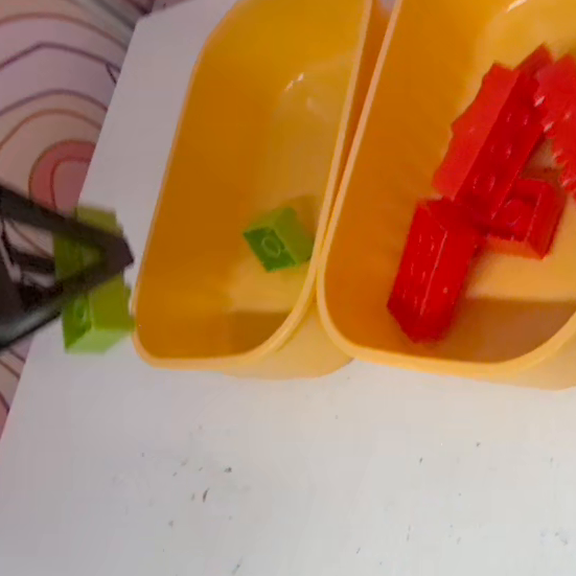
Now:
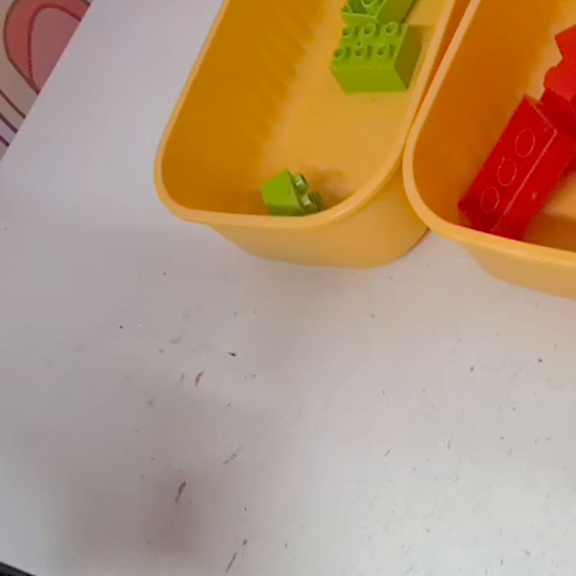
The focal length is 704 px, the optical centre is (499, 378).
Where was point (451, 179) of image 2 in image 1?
[376, 282]
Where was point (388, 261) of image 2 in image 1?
[340, 366]
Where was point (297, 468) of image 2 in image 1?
[288, 573]
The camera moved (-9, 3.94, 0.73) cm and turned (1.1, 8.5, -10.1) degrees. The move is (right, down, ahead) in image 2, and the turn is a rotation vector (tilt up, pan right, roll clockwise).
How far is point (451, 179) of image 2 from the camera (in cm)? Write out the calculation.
Match in image 1: (376, 282)
Lens distortion: small, but non-square pixels can throw off triangulation
Estimated depth ≈ 35.9 cm
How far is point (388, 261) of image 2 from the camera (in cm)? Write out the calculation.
Match in image 1: (340, 366)
Lens distortion: small, but non-square pixels can throw off triangulation
Estimated depth ≈ 38.9 cm
